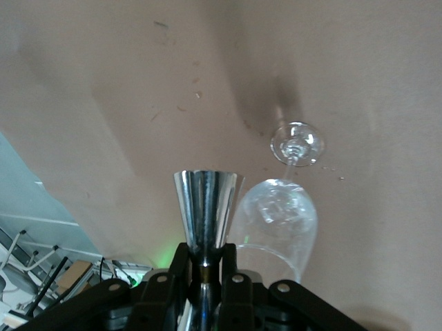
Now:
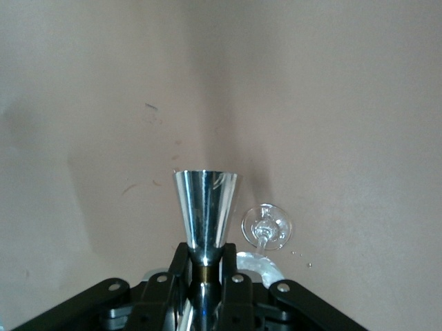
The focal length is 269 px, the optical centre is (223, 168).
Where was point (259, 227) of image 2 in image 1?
[288, 146]
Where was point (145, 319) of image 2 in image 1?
on the gripper
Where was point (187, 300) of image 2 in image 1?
moved
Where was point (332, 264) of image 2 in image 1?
[365, 177]
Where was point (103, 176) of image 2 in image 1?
[129, 106]
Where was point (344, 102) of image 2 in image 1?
out of view
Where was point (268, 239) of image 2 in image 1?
[298, 157]
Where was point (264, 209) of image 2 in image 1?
[293, 128]
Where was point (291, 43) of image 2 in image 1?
out of view
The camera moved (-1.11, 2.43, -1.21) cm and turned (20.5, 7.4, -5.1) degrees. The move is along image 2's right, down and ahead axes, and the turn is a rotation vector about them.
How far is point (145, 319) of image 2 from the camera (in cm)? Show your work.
Same point in image 1: it moves with the camera, so can't triangulate
Depth by eye ≈ 8.6 cm
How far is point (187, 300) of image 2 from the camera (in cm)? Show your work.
Same point in image 1: it moved, so can't triangulate
Depth by eye ≈ 13.7 cm
